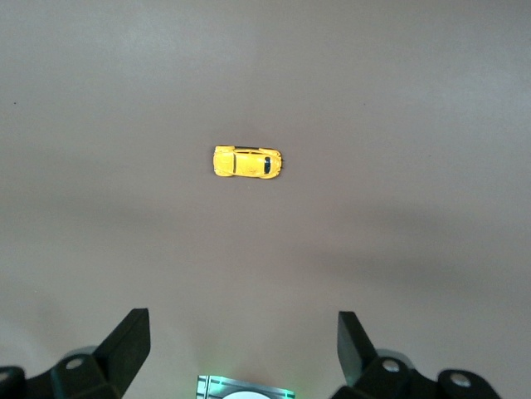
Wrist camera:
Find the car. Give the pixel, then the depth in cm.
<247, 162>, 48.3 centimetres
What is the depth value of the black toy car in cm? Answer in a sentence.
I can't spot any black toy car.
